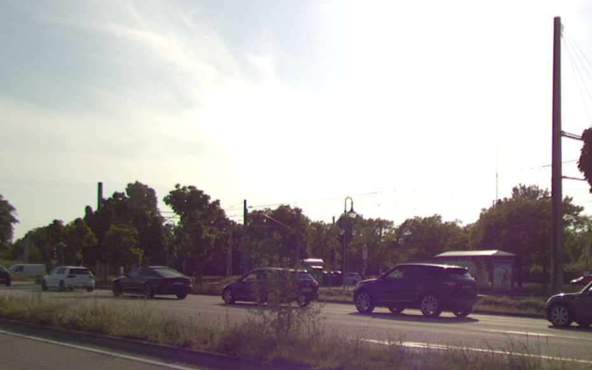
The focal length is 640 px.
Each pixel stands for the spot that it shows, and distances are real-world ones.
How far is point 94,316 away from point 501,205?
51.2 meters

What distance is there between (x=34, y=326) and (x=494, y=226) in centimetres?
4221

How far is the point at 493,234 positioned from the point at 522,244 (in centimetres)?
285

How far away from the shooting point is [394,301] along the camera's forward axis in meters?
19.3

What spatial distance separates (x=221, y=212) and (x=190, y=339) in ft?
105

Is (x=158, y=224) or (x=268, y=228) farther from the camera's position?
(x=268, y=228)

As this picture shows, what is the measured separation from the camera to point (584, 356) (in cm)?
872

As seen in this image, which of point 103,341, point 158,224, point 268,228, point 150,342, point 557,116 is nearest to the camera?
point 150,342

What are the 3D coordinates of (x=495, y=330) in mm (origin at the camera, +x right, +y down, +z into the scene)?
(4427, 3134, 13539)

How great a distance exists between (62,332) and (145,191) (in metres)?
44.9

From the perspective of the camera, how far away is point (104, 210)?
66539 mm

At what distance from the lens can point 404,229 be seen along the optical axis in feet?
254

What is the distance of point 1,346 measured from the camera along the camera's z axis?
11.4 meters

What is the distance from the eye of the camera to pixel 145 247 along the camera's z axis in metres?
55.5

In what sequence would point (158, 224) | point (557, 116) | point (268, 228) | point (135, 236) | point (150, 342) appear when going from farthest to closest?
point (268, 228) > point (158, 224) > point (135, 236) > point (557, 116) > point (150, 342)

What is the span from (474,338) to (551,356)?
273 cm

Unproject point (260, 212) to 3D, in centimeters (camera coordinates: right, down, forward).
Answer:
(-399, 319, 7582)

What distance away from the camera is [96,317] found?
40.6ft

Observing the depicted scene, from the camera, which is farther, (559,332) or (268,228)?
(268,228)

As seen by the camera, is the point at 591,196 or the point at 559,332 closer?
the point at 559,332

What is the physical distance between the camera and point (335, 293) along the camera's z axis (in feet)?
116

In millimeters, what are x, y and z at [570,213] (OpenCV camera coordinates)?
(20684, 1997, 45923)

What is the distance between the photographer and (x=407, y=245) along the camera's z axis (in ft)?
243
